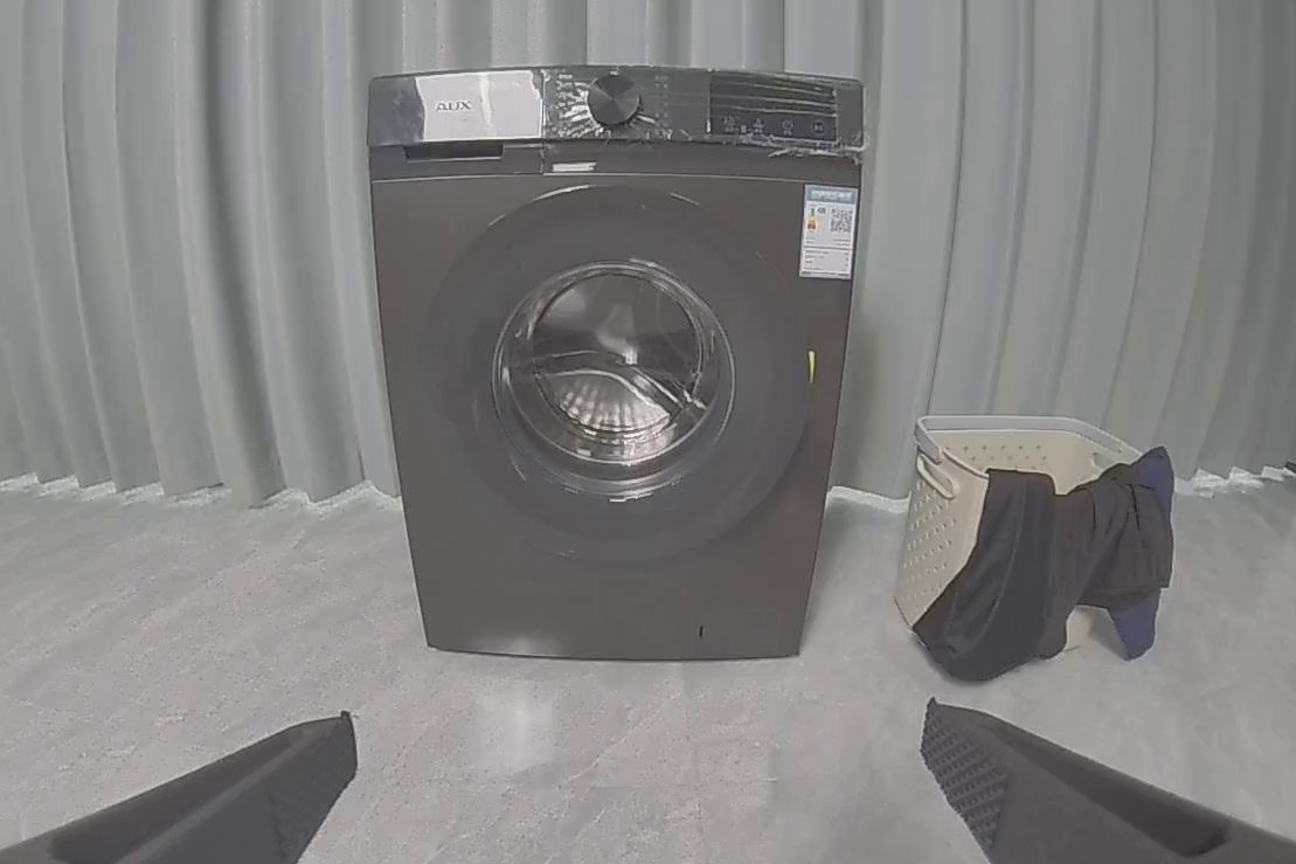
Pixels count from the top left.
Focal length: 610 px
- Answer right or left: where is the dark grey front-loading washing machine seen at x=615, y=260 relative to the dark garment seen at x=1051, y=552 in the photo?
= left
- Toward the dark grey front-loading washing machine seen at x=615, y=260, does the dark garment seen at x=1051, y=552 need to move up or down in the image?
= up
- For a robot that picked up the cream laundry basket seen at x=1074, y=447, which way would it carry it to reach the dark grey front-loading washing machine seen at x=615, y=260, left or right in the frame?
= left
- is the dark grey front-loading washing machine seen at x=615, y=260 less than 100 centimeters across
= Yes
- Starting at the dark grey front-loading washing machine seen at x=615, y=260 in the picture, would you move down or up to reach the cream laundry basket seen at x=1074, y=447?
= down
